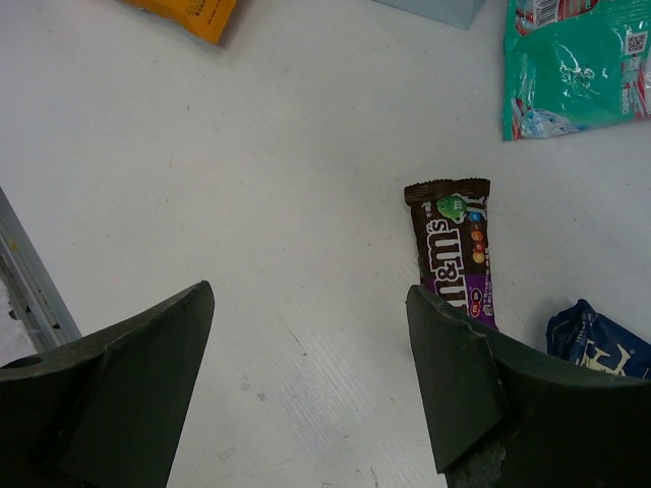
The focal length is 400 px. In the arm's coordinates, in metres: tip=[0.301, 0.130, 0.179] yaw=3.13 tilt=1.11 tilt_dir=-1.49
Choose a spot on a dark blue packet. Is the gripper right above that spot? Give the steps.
Dark blue packet: pixel (584, 338)
Spot straight below the gripper: (356, 316)
Gap right in the image ≈ 0.147 m
Gap up in the image ≈ -0.015 m
Image right, in the arm's axes = (cos(yaw), sin(yaw)) = (cos(3.13), sin(3.13)) = (-1.000, 0.012)
Image up, in the arm's axes = (-sin(yaw), cos(yaw)) = (-0.012, -1.000)
Move = gap right * image right + gap up * image up = 0.147 * (-1.000, 0.012) + (-0.015) * (-0.012, -1.000) = (-0.147, 0.017) m
New position = tip + move = (0.301, 0.130) + (-0.147, 0.017) = (0.154, 0.147) m
Length of the move = sqrt((-0.147)^2 + 0.017^2) = 0.148 m
Lined up (within 0.02 m)? 0.148 >= 0.02, so no
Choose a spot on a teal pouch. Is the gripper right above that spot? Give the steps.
Teal pouch: pixel (577, 76)
Spot straight below the gripper: (356, 316)
Gap right in the image ≈ 0.160 m
Gap up in the image ≈ 0.164 m
Image right, in the arm's axes = (cos(yaw), sin(yaw)) = (cos(3.13), sin(3.13)) = (-1.000, 0.012)
Image up, in the arm's axes = (-sin(yaw), cos(yaw)) = (-0.012, -1.000)
Move = gap right * image right + gap up * image up = 0.160 * (-1.000, 0.012) + 0.164 * (-0.012, -1.000) = (-0.162, -0.162) m
New position = tip + move = (0.301, 0.130) + (-0.162, -0.162) = (0.139, -0.032) m
Length of the move = sqrt((-0.162)^2 + (-0.162)^2) = 0.229 m
Lined up (within 0.02 m)? 0.229 >= 0.02, so no
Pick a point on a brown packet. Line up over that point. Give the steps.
Brown packet: pixel (449, 207)
Spot straight below the gripper: (356, 316)
Gap right in the image ≈ 0.070 m
Gap up in the image ≈ 0.077 m
Image right, in the arm's axes = (cos(yaw), sin(yaw)) = (cos(3.13), sin(3.13)) = (-1.000, 0.012)
Image up, in the arm's axes = (-sin(yaw), cos(yaw)) = (-0.012, -1.000)
Move = gap right * image right + gap up * image up = 0.070 * (-1.000, 0.012) + 0.077 * (-0.012, -1.000) = (-0.071, -0.076) m
New position = tip + move = (0.301, 0.130) + (-0.071, -0.076) = (0.230, 0.054) m
Length of the move = sqrt((-0.071)^2 + (-0.076)^2) = 0.104 m
Already lined up (within 0.02 m)? 0.104 >= 0.02, so no
